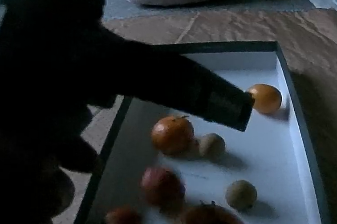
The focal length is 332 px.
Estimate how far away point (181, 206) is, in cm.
27.2
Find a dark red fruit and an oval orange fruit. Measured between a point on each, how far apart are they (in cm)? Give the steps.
Dark red fruit: at (162, 185), depth ≈ 26.2 cm
Oval orange fruit: at (265, 98), depth ≈ 34.7 cm
Difference across the image ≈ 13.0 cm
Depth difference = 34.7 - 26.2 = 8.5 cm
Straight-line distance = sqrt(difference across the image^2 + depth difference^2) = sqrt(13.0^2 + 8.5^2) = 15.5 cm
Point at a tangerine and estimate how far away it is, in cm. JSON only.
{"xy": [173, 134], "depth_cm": 30.3}
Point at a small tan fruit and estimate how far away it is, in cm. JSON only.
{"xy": [212, 145], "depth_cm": 30.6}
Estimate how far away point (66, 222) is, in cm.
26.5
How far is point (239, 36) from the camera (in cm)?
51.4
